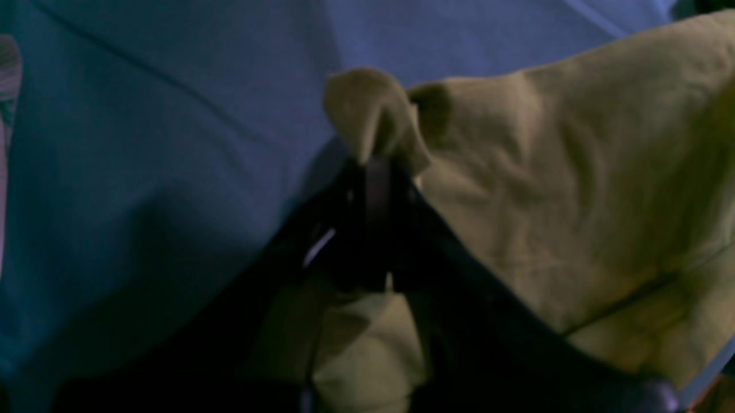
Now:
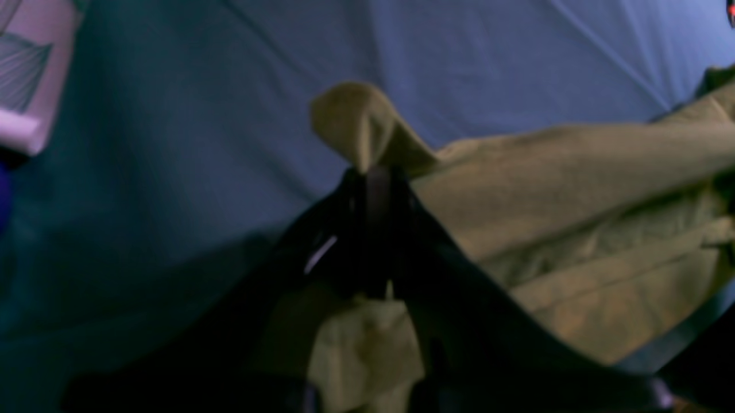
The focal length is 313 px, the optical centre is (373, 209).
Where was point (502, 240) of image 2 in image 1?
hidden
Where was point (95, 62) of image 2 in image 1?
[33, 191]
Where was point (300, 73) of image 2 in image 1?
[261, 158]
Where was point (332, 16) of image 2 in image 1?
[290, 86]
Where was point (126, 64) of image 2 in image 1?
[67, 187]
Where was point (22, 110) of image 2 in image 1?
out of view
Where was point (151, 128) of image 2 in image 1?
[102, 251]
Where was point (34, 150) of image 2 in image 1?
out of view
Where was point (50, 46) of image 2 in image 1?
out of view
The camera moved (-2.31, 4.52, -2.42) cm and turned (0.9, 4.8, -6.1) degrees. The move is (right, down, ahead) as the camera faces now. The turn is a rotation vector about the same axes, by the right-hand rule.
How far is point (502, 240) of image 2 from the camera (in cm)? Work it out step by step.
Same point in image 1: hidden, so can't triangulate
Estimated depth ≈ 18.2 cm
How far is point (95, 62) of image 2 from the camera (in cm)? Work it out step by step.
Same point in image 1: (33, 191)
Lens distortion: too large to triangulate
Estimated depth ≈ 13.7 cm
